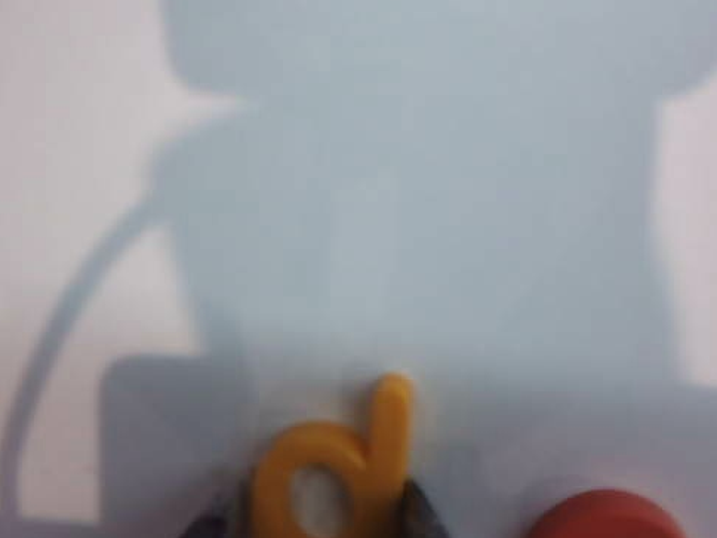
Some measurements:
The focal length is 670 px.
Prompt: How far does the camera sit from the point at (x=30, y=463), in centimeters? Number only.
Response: 11.0

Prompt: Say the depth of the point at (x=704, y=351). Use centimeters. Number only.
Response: 9.2

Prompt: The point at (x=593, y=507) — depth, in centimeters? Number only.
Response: 9.5

